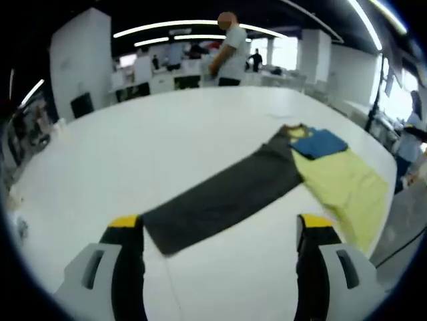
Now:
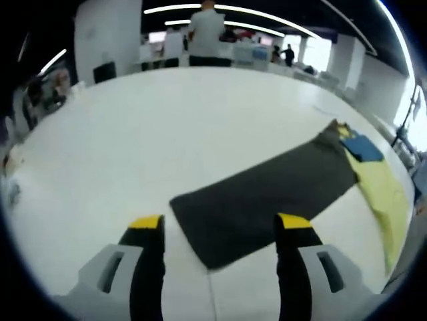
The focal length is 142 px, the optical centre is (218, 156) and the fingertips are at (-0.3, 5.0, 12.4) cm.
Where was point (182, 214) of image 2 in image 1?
[149, 225]
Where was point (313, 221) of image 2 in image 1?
[245, 222]
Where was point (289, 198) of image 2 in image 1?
[229, 205]
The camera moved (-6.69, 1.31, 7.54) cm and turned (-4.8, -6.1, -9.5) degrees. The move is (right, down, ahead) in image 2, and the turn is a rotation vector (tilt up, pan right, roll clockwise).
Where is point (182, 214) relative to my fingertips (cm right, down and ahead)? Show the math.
Same point in image 1: (149, 225)
Lens distortion: too large to triangulate
Depth by eye ≈ 13.4 cm
Right of the camera ≈ -3.7 cm
Down from the camera ≈ 5.9 cm
Offset = (right, down, depth) - fingertips = (-3.7, 5.9, 13.4) - (-0.3, 5.0, 12.4) = (-3.4, 0.9, 1.0) cm
Between the fingers? maybe
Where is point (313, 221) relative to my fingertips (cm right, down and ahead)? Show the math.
Same point in image 1: (245, 222)
Lens distortion: too large to triangulate
Depth by eye ≈ 13.3 cm
Right of the camera ≈ 11.7 cm
Down from the camera ≈ 7.9 cm
Offset = (right, down, depth) - fingertips = (11.7, 7.9, 13.3) - (-0.3, 5.0, 12.4) = (12.0, 2.9, 0.9) cm
Between the fingers? no
